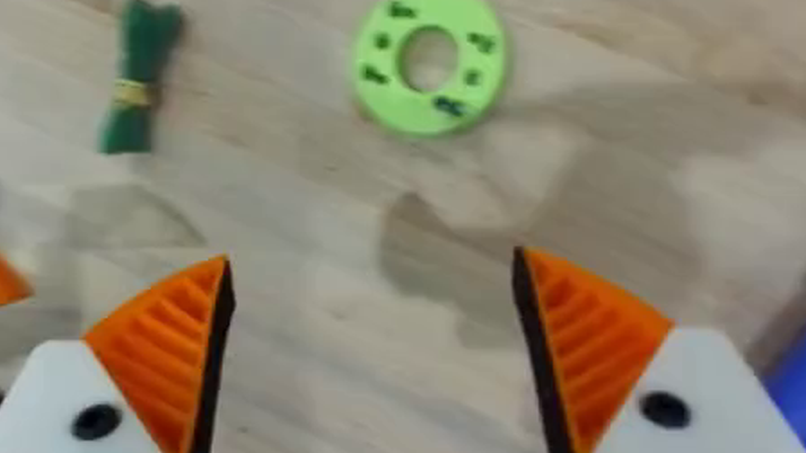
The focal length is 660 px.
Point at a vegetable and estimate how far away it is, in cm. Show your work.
Location: (139, 76)
Edges: (126, 153), (156, 4)
Apparent size = √((156 - 126)² + (153 - 4)²) = 152 px
Real size ≈ 9.7 cm
Depth = focal length · real size / apparent size = 660 · 9.7 / 152 = 42.1 cm
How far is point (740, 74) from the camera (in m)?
0.361
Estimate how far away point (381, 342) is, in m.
0.426
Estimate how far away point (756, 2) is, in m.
0.355
